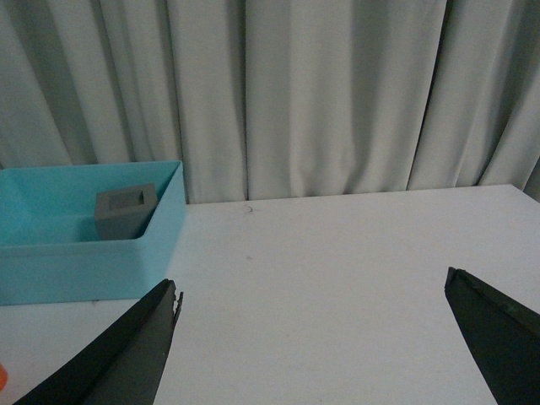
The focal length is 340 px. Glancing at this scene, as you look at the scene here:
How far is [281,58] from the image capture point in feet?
1.729

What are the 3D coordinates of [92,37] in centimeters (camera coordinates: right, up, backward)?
(-26.5, 25.2, -49.6)

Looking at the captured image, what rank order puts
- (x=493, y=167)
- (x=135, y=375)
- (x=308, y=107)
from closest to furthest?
(x=135, y=375) < (x=308, y=107) < (x=493, y=167)

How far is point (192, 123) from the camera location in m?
0.569

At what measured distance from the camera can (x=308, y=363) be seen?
372 mm

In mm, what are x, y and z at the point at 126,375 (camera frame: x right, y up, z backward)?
(-31, -37, -72)

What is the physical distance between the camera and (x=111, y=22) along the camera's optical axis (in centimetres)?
48.4

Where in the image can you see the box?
(84, 270)

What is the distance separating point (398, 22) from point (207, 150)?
0.374 meters

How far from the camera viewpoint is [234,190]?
0.667 metres

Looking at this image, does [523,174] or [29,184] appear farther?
[523,174]

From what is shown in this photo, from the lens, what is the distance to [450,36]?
0.529 m

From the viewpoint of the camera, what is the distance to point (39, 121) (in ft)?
1.817

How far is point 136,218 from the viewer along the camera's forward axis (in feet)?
1.636

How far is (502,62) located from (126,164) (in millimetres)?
682

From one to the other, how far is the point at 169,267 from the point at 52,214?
0.296 m

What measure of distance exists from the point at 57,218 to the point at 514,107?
0.876 m

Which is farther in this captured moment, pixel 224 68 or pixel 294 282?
pixel 224 68
